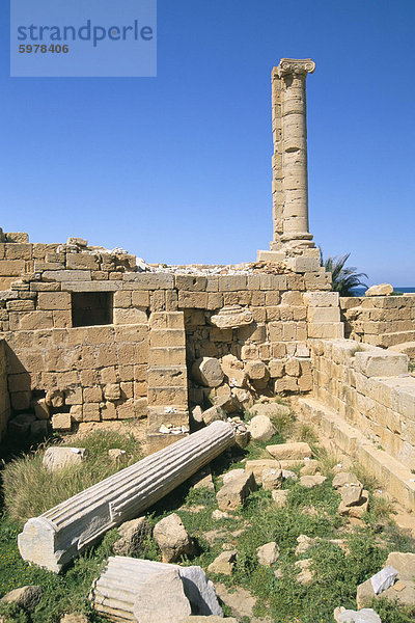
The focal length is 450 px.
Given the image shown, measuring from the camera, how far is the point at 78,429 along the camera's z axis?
7.84 metres

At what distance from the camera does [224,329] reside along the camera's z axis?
8.90 m

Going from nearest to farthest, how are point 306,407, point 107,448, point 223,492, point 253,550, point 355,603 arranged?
point 355,603 < point 253,550 < point 223,492 < point 107,448 < point 306,407

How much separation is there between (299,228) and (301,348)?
309cm

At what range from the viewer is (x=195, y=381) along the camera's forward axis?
852 cm

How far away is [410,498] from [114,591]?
3.13 meters

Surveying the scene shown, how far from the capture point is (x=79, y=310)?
942 centimetres

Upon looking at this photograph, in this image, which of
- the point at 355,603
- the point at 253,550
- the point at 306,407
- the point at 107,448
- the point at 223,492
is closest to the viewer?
the point at 355,603

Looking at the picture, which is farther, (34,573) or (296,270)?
(296,270)

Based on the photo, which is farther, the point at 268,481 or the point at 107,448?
the point at 107,448

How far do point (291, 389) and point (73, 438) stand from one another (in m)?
4.27

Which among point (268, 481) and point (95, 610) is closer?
point (95, 610)

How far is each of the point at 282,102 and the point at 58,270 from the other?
22.4 ft

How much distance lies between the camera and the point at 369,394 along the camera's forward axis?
6.20m

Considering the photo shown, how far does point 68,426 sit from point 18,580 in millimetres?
3705

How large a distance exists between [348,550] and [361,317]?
614cm

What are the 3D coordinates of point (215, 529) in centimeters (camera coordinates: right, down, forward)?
(9, 249, 510)

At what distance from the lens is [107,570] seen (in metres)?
4.11

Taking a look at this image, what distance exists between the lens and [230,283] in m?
8.80

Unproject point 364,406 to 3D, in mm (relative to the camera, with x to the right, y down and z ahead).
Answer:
(2246, 1356, 6359)

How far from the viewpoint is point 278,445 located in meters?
6.86

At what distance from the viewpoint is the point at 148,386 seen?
23.9 ft

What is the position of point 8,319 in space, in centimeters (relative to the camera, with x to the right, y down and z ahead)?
(-337, 13, 756)
